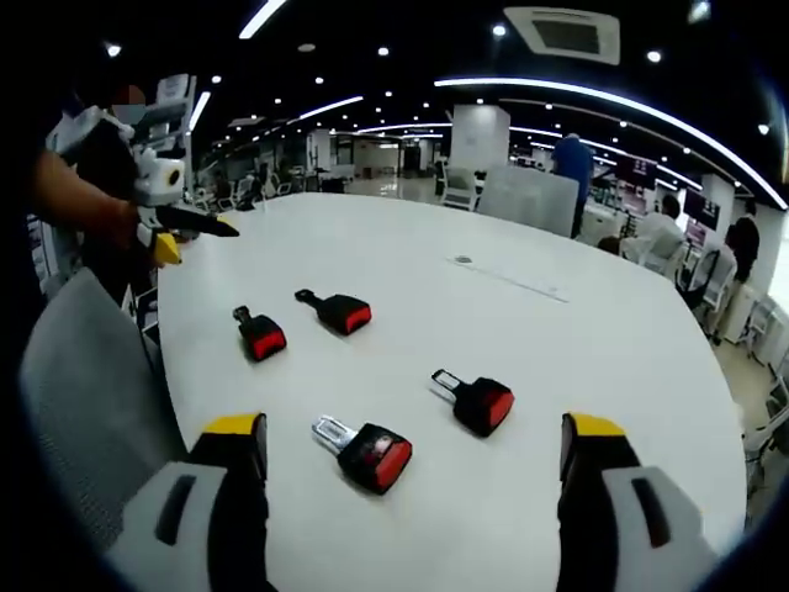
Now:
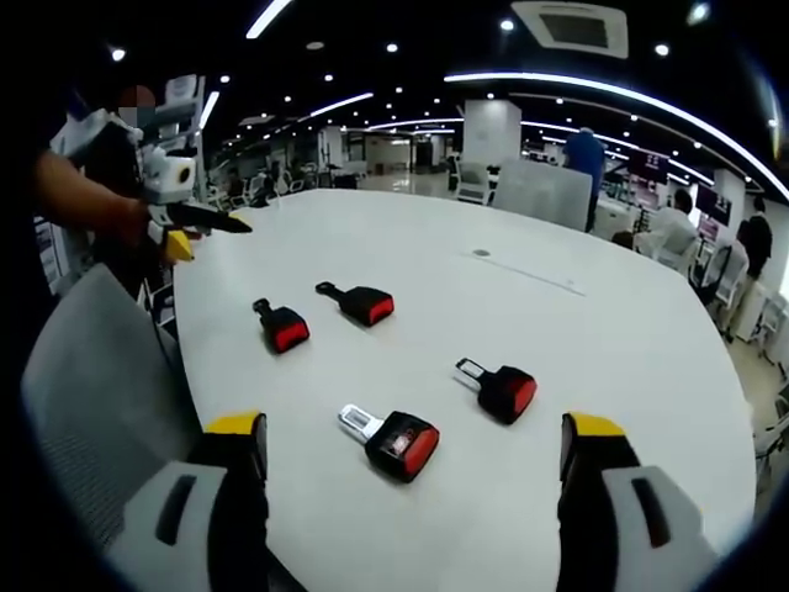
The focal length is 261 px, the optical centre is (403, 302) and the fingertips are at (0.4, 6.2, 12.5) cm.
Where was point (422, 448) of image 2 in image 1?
[394, 460]
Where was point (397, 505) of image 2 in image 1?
[372, 515]
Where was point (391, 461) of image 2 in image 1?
[364, 473]
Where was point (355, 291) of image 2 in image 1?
[334, 299]
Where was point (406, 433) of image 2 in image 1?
[378, 445]
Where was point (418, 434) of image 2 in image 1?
[390, 447]
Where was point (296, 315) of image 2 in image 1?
[273, 323]
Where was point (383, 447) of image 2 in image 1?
[356, 459]
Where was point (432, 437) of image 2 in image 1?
[404, 449]
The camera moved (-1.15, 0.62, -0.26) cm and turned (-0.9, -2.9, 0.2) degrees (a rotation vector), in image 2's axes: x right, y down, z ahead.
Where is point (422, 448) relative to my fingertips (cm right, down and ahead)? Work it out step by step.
Match in image 1: (394, 460)
Lens distortion: too large to triangulate
Depth ~ 17.6 cm
Right of the camera ~ 1.4 cm
Down from the camera ~ 11.1 cm
Offset = (right, down, depth) - fingertips = (1.4, 11.1, 17.6) - (0.4, 6.2, 12.5) = (1.0, 4.9, 5.1) cm
Would the fingertips close on that exact spot? no
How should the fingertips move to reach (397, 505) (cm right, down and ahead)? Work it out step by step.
Match in image 1: (372, 515)
Lens distortion: too large to triangulate
Depth ~ 15.3 cm
Right of the camera ~ -0.4 cm
Down from the camera ~ 15.3 cm
Offset = (right, down, depth) - fingertips = (-0.4, 15.3, 15.3) - (0.4, 6.2, 12.5) = (-0.8, 9.1, 2.8) cm
Would the fingertips close on that exact spot? no
